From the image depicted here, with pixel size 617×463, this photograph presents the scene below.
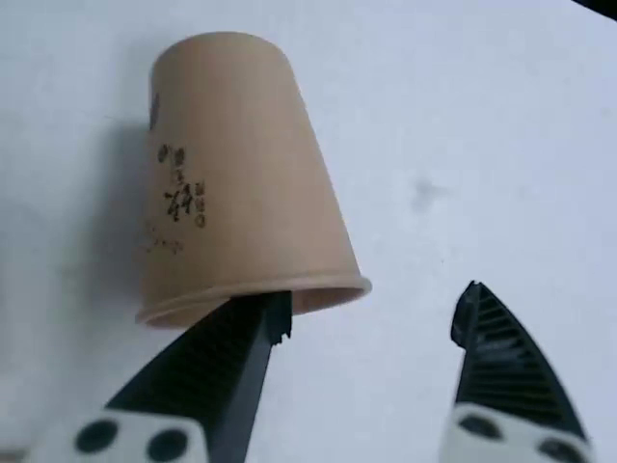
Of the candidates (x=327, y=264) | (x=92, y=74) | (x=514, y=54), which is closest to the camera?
(x=327, y=264)

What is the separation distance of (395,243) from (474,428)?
156 millimetres

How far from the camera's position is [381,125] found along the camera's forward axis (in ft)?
0.786

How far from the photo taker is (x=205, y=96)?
14.1cm

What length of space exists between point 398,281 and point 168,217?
0.436 feet

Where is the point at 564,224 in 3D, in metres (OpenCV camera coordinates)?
(0.159, 0.000, 0.269)

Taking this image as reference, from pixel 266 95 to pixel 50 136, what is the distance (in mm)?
104

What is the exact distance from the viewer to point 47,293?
6.91 inches

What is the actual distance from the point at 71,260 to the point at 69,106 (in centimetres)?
6.7

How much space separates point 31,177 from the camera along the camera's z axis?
0.181 m

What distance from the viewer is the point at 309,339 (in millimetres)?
206

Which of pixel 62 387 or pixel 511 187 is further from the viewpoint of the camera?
pixel 511 187

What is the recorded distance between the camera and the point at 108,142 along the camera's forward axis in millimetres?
193

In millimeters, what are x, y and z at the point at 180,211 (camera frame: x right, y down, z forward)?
(-37, -4, 131)

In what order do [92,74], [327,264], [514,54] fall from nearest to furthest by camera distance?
1. [327,264]
2. [92,74]
3. [514,54]

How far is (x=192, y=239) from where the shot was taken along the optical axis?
126mm

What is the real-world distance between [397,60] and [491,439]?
0.221 meters

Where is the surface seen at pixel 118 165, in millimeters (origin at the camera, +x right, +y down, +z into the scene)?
(-81, -26, 193)

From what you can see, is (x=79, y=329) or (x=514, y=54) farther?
(x=514, y=54)

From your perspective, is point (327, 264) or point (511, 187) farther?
point (511, 187)

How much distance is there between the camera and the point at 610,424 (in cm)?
25.2

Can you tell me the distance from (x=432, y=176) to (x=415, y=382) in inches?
4.32

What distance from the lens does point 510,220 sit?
10.06 inches
